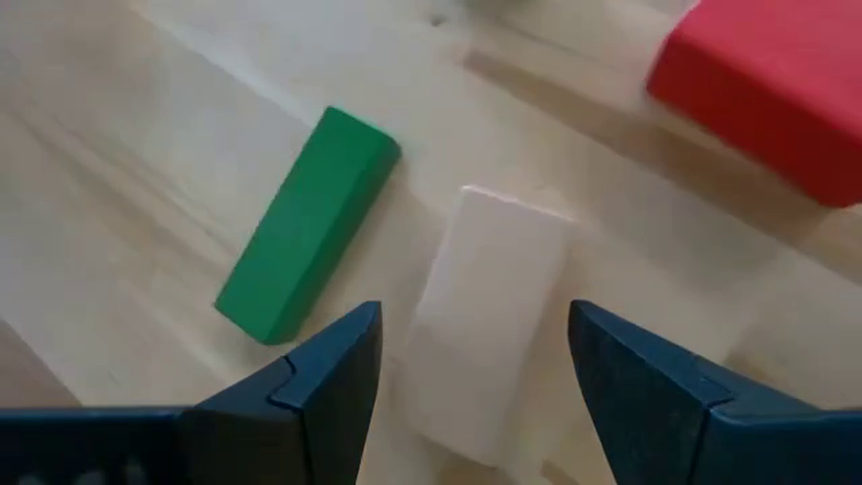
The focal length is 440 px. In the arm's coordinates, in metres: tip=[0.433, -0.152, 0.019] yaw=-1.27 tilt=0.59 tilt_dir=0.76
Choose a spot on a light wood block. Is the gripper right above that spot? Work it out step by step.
Light wood block: pixel (488, 313)
Going straight down, the gripper lands at: (482, 317)
Gap right in the picture ≈ 0.003 m
Gap up in the picture ≈ 0.001 m
Picture right, in the arm's axes = (cos(yaw), sin(yaw)) = (cos(-1.27), sin(-1.27)) = (0.296, -0.955)
Picture up, in the arm's axes = (-sin(yaw), cos(yaw)) = (0.955, 0.296)
Move = gap right * picture right + gap up * picture up = 0.003 * (0.296, -0.955) + 0.001 * (0.955, 0.296) = (0.002, -0.003) m
Target = tip + move = (0.433, -0.152) + (0.002, -0.003) = (0.435, -0.155) m
Length of the move = sqrt(0.002^2 + (-0.003)^2) = 0.004 m
Lined up (within 0.02 m)? 0.004 < 0.02, so yes
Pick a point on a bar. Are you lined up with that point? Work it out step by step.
Bar: pixel (310, 224)
Going straight down, the gripper lands at: (482, 317)
Gap right in the picture ≈ -0.056 m
Gap up in the picture ≈ 0.029 m
Picture right, in the arm's axes = (cos(yaw), sin(yaw)) = (cos(-1.27), sin(-1.27)) = (0.296, -0.955)
Picture up, in the arm's axes = (-sin(yaw), cos(yaw)) = (0.955, 0.296)
Move = gap right * picture right + gap up * picture up = -0.056 * (0.296, -0.955) + 0.029 * (0.955, 0.296) = (0.011, 0.062) m
Target = tip + move = (0.433, -0.152) + (0.011, 0.062) = (0.444, -0.090) m
Length of the move = sqrt(0.011^2 + 0.062^2) = 0.063 m
Lined up (within 0.02 m)? 0.063 >= 0.02, so no
